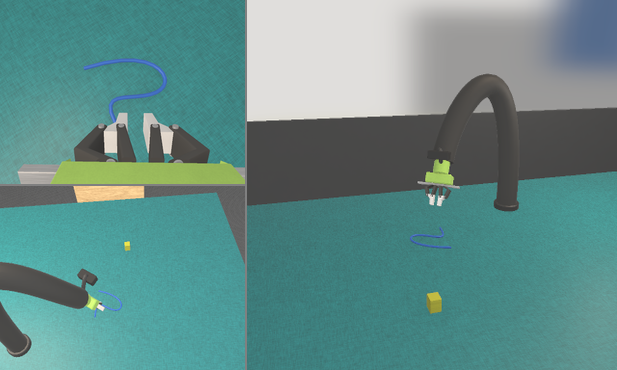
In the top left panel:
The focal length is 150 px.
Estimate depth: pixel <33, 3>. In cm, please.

27.7 centimeters.

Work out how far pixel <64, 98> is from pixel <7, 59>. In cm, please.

12.3 centimeters.

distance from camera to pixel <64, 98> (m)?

0.240 meters.

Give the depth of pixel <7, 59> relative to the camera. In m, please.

0.256 meters.

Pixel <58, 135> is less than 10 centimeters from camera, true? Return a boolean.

False

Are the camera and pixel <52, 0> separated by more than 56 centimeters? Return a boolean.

False

